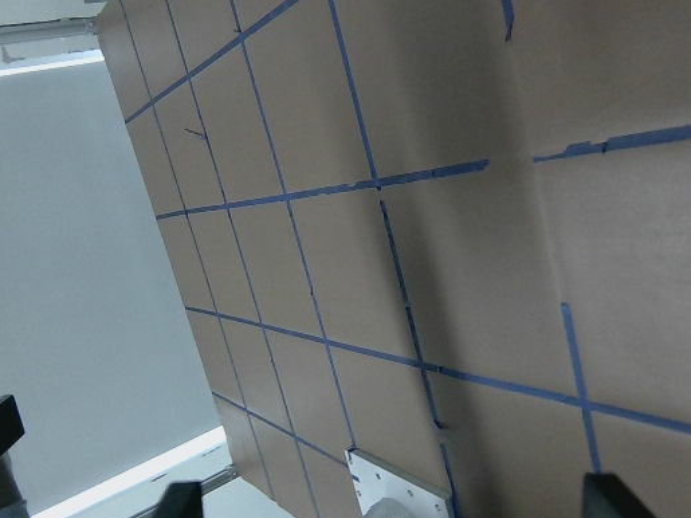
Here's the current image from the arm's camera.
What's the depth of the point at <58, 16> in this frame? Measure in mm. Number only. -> 1604
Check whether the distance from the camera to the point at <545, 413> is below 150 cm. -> Yes.
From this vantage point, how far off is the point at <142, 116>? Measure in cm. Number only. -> 136.3
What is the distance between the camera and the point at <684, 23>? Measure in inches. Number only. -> 16.3
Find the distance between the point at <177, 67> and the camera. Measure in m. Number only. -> 1.122
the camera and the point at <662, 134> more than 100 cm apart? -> No.
